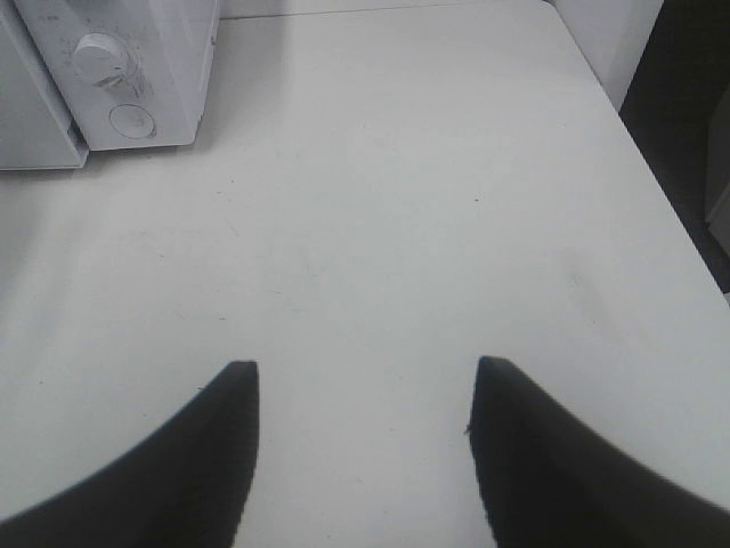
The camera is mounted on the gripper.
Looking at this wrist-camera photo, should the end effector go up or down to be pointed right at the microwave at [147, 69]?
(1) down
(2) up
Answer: (2)
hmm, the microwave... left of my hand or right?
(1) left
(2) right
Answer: (1)
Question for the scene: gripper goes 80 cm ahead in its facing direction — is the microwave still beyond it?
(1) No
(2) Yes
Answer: (1)
